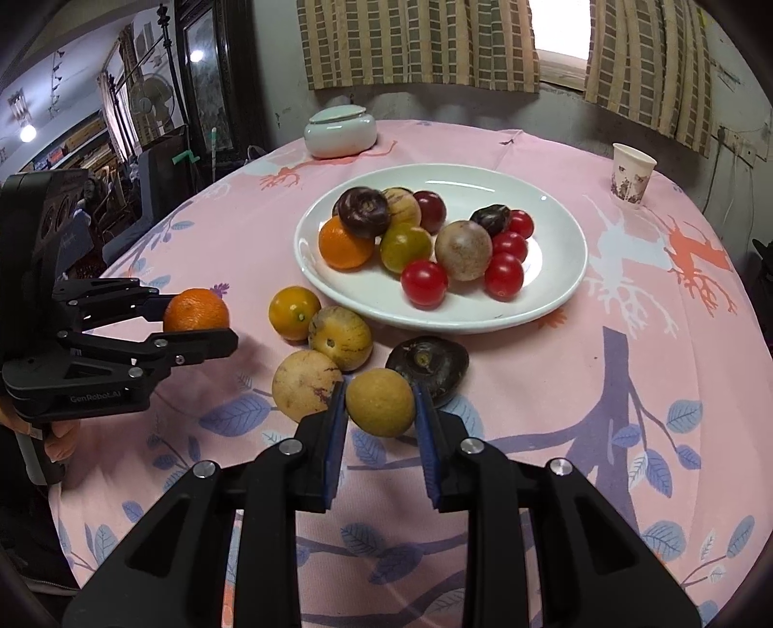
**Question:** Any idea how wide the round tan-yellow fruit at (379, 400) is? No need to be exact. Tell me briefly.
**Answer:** The round tan-yellow fruit at (379, 400): about 1in.

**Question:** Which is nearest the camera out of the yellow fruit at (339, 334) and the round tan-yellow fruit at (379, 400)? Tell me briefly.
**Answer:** Should be the round tan-yellow fruit.

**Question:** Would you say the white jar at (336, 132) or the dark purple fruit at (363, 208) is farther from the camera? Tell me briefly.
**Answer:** The white jar is further away.

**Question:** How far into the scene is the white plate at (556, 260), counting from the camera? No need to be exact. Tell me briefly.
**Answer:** The white plate at (556, 260) sits about 9in away.

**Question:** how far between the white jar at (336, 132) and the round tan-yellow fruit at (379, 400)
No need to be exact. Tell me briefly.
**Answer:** Straight line: 19in.

